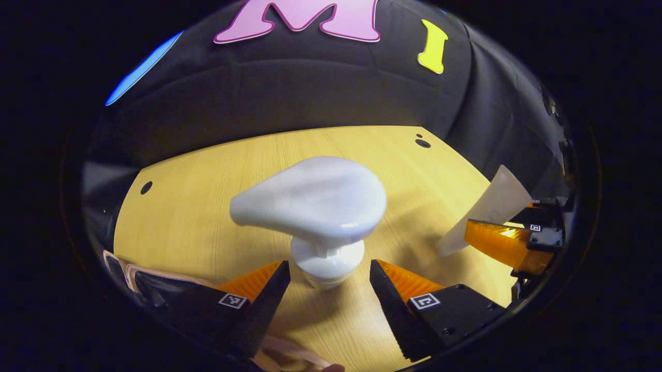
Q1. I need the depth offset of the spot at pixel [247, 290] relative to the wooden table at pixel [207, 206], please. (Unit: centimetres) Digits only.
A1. -17.1

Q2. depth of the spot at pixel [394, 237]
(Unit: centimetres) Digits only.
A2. 23.3

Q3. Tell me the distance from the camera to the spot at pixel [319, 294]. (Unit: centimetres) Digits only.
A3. 17.2

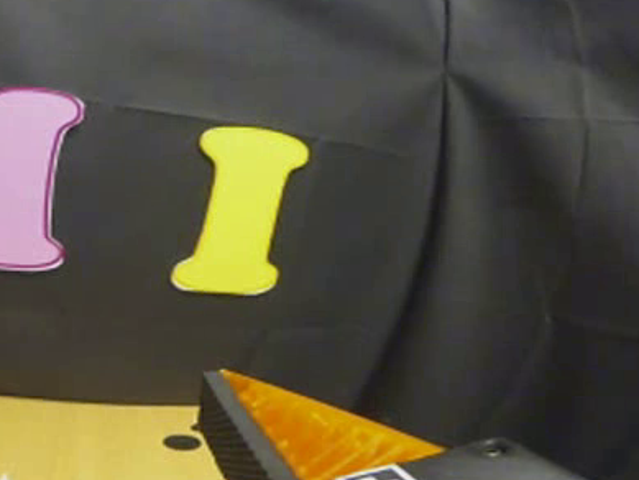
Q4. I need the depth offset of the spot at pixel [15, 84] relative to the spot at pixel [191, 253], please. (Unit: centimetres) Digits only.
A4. -18.7

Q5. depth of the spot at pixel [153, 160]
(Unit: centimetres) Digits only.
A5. 71.6

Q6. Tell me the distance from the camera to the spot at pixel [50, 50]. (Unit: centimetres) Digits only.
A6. 61.0

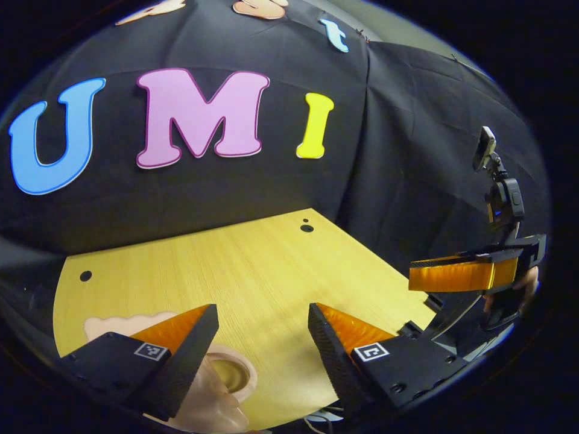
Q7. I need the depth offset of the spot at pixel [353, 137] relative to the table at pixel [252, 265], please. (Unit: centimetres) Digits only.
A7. 26.8

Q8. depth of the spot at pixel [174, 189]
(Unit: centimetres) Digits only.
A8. 45.8

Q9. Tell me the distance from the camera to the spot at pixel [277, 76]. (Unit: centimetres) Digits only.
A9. 44.0

